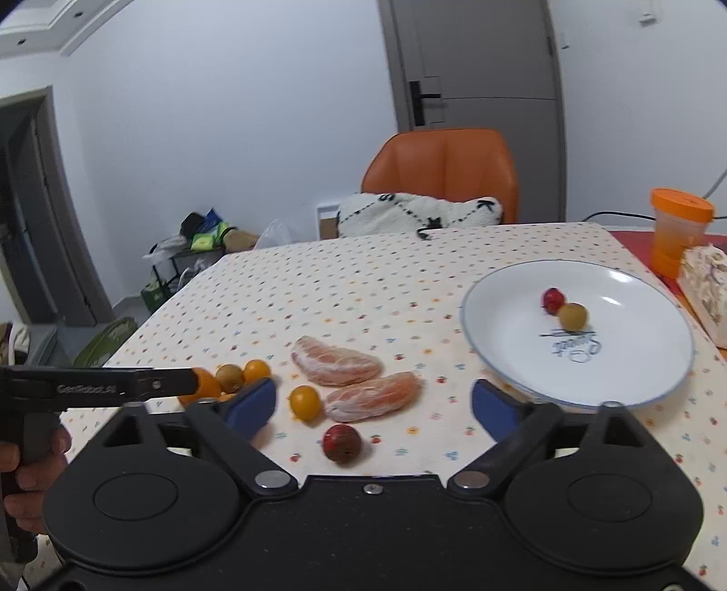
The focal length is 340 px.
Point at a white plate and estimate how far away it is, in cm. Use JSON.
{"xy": [500, 328], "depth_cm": 28.6}
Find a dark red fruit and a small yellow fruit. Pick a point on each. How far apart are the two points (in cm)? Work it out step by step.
Dark red fruit: at (342, 443), depth ≈ 19.5 cm
Small yellow fruit: at (304, 402), depth ≈ 23.5 cm
Difference across the image ≈ 3.4 cm
Depth difference = 23.5 − 19.5 = 4.0 cm
Distance = √(difference across the image² + depth difference²) = √(3.4² + 4.0²) = 5.2 cm
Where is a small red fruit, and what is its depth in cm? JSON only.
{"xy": [554, 299], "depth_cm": 28.7}
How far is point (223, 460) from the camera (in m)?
0.060
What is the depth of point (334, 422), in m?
0.235
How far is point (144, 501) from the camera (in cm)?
4.2
